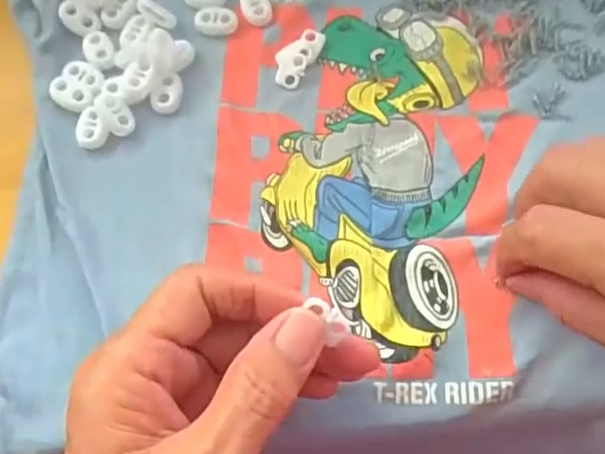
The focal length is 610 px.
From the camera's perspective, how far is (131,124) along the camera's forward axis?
0.298 m

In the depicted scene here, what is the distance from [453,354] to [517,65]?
0.152m

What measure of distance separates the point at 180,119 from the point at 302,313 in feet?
0.472

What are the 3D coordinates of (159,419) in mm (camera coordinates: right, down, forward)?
(-43, 58, 185)

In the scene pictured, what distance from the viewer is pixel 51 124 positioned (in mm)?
300

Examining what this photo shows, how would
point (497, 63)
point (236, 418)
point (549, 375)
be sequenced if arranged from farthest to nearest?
1. point (497, 63)
2. point (549, 375)
3. point (236, 418)

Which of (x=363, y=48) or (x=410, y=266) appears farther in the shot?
(x=363, y=48)

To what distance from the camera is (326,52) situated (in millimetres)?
318

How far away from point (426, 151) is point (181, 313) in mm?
152

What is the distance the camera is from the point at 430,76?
1.008ft

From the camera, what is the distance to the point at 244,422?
7.03 inches

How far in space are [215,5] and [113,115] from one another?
3.31 inches

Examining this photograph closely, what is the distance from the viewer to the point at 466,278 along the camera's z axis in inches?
10.62

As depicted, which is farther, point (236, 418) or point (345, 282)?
point (345, 282)

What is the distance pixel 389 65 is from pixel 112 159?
5.76 inches

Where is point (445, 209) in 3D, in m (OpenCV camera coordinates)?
(0.066, -0.008, 0.283)

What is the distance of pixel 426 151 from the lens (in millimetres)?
294

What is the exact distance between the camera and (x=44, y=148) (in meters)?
0.294

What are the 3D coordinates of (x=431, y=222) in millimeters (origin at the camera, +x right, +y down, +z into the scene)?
(59, -2, 280)

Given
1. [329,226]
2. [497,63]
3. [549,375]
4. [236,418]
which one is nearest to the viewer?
[236,418]

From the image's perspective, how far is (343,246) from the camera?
0.276 metres

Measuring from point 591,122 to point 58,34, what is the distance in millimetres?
273

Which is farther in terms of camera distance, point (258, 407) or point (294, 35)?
point (294, 35)
